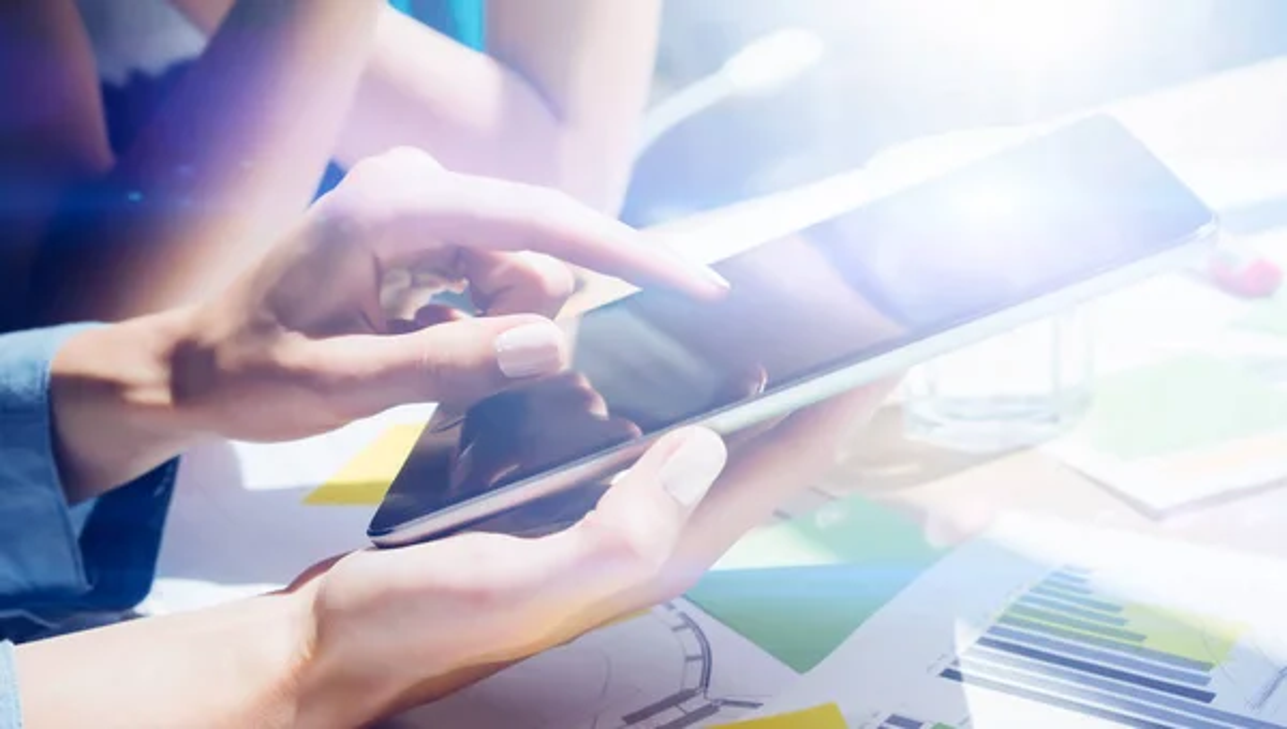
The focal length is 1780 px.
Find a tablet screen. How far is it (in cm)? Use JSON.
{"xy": [818, 305], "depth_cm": 50.0}
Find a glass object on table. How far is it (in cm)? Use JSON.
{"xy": [1004, 389], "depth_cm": 60.4}
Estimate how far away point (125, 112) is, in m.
0.64
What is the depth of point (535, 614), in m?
0.43
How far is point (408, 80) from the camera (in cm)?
64.1
